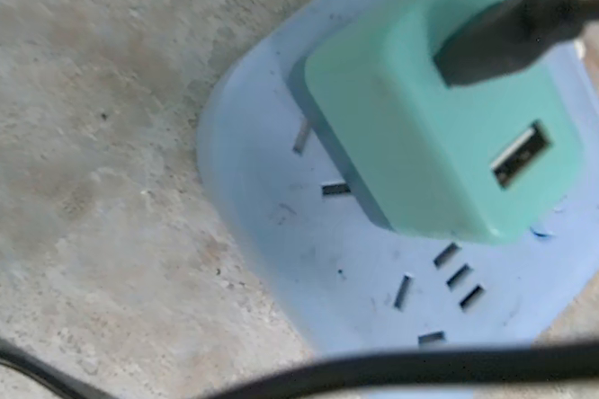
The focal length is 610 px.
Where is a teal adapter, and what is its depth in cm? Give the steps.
Location: (462, 161)
Endpoints: (381, 3), (512, 240)
Apparent size = √((512 - 381)² + (240 - 3)²) = 271 px
Real size ≈ 4.1 cm
Depth = focal length × real size / apparent size = 610 × 4.1 / 271 = 9.2 cm
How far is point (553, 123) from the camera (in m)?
0.10
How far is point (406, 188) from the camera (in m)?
0.11
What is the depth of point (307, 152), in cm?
13.1
